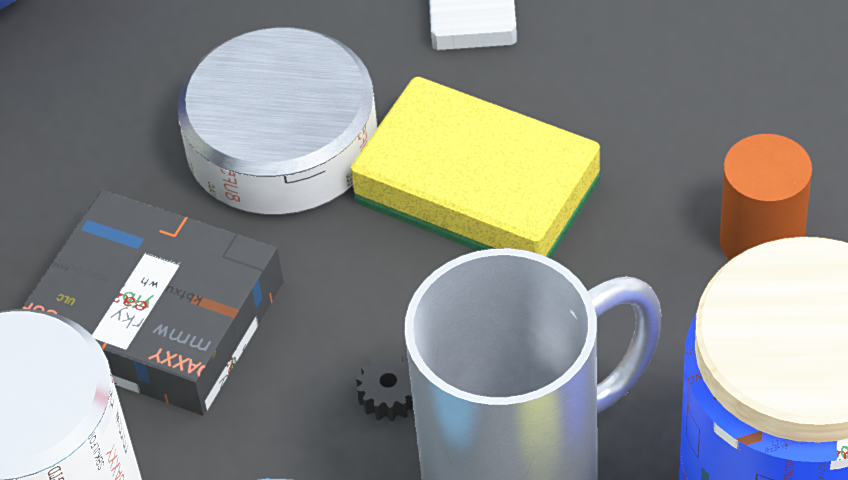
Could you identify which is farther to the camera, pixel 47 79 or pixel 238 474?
pixel 47 79

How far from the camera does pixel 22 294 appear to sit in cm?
102.0

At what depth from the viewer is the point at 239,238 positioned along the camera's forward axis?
998 millimetres

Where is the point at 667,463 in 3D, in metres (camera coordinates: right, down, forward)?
(0.096, 0.088, 0.948)

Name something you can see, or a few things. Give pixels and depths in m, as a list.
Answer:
- gear (379, 390): 0.966 m
- sponge (475, 171): 1.013 m

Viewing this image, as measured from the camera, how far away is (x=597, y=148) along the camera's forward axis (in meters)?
1.02

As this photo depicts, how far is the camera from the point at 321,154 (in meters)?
1.01

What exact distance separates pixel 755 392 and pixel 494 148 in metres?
0.24

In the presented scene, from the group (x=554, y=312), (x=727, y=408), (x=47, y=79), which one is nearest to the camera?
(x=727, y=408)

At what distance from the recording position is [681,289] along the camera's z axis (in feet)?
3.28

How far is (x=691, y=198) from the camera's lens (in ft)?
3.38

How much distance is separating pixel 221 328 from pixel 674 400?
0.608 feet

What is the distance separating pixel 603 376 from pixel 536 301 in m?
0.09

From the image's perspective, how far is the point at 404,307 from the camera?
1003 mm

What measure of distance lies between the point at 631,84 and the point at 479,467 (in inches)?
10.23

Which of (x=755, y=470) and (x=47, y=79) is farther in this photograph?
(x=47, y=79)

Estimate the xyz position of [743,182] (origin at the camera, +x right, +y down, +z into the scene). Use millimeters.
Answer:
(129, -23, 971)

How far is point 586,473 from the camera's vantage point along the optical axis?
2.972 feet
